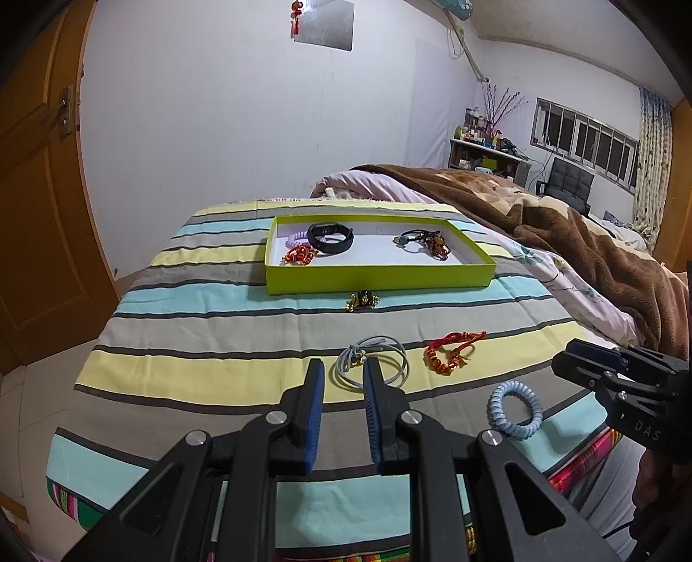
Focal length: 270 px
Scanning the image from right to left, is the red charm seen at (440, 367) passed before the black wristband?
yes
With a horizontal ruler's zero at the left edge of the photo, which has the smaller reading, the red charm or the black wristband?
the black wristband
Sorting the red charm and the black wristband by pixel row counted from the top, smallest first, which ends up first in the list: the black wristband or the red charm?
the black wristband
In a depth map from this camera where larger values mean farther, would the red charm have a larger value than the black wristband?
no
